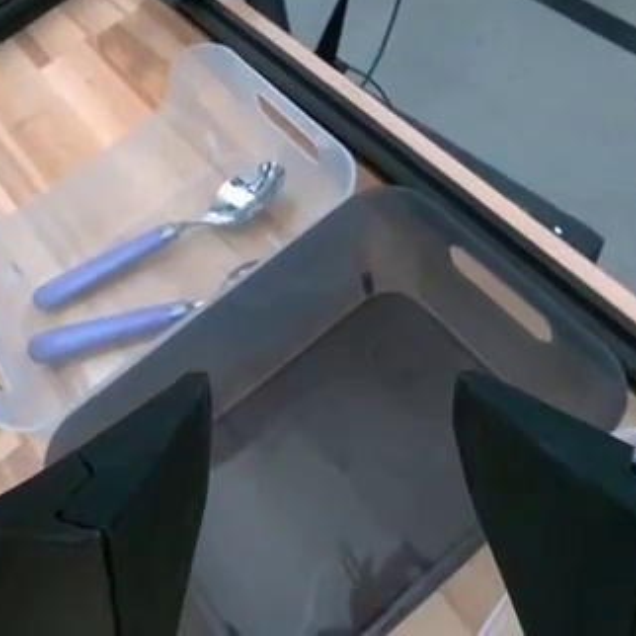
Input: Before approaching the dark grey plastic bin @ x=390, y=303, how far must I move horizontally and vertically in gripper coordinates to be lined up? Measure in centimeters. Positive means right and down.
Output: 4.7, 7.5
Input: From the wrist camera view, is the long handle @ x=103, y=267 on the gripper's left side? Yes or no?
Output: Yes
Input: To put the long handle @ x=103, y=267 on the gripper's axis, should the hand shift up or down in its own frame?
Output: down
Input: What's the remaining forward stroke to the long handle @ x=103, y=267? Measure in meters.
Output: 0.262
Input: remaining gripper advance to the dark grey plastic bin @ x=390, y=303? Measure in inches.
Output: 8.7
